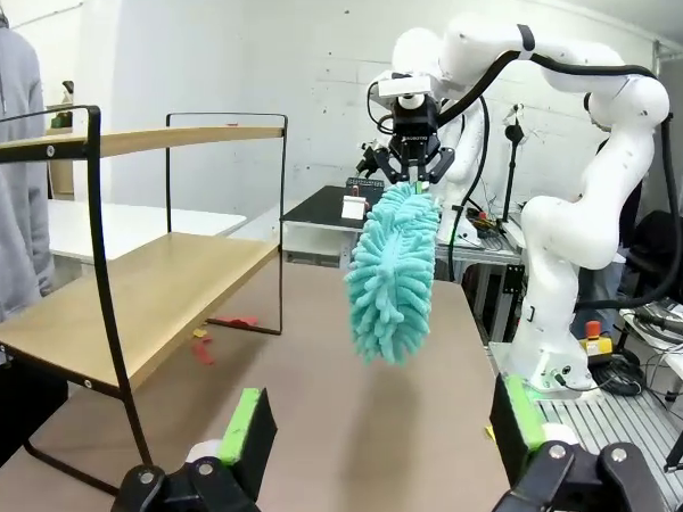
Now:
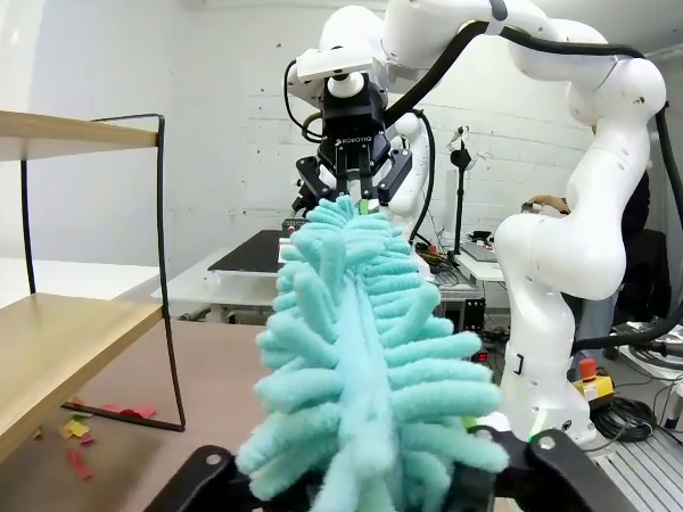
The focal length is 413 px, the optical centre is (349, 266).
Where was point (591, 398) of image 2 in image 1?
[592, 354]
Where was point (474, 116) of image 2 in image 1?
[532, 91]
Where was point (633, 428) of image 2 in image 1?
[624, 384]
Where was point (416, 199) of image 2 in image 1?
[469, 169]
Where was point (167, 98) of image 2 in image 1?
[238, 57]
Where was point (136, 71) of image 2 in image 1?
[209, 32]
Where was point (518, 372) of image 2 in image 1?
[530, 320]
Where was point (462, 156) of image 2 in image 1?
[516, 132]
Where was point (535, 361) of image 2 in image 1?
[543, 313]
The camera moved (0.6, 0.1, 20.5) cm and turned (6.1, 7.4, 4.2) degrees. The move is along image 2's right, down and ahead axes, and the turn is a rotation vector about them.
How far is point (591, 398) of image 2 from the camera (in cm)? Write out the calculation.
Match in image 1: (592, 354)
Lens distortion: too large to triangulate
Estimated depth: about 69.0 cm
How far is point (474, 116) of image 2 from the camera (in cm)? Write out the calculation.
Match in image 1: (532, 91)
Lens distortion: too large to triangulate
Estimated depth: about 322.5 cm
